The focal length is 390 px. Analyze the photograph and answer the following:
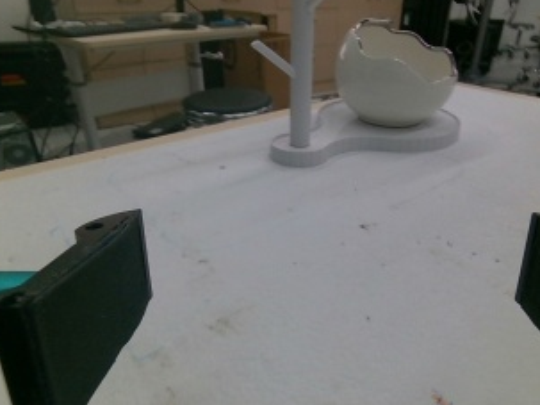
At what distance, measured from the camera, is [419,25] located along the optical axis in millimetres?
2797

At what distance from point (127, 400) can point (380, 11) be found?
9.765 feet

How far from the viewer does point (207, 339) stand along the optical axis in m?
0.19

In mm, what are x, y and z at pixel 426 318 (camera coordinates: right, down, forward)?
(82, 61, 197)

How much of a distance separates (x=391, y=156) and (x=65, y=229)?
0.30m

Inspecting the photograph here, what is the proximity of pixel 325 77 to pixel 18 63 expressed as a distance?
1.73 meters

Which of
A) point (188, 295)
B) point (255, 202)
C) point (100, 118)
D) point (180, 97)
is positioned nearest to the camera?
point (188, 295)

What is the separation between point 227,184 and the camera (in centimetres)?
34.0

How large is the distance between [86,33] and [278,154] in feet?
4.23

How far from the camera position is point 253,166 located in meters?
0.37

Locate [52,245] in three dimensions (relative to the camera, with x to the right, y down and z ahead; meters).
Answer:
(-0.144, 0.028, 0.264)

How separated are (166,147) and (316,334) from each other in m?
0.29

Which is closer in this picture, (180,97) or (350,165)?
(350,165)

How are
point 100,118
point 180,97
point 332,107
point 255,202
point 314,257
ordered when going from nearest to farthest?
point 314,257, point 255,202, point 332,107, point 100,118, point 180,97

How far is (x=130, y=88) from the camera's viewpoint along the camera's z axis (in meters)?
1.83

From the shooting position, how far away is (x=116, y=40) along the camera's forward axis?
1285mm

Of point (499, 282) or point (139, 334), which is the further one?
point (499, 282)

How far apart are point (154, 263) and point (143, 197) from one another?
0.307 ft

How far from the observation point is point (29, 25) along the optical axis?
1.54 m

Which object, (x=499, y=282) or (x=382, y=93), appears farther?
(x=382, y=93)

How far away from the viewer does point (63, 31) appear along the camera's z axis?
52.80 inches

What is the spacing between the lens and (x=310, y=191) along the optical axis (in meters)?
0.32

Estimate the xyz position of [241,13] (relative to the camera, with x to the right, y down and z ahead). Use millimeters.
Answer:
(-132, -889, 1833)
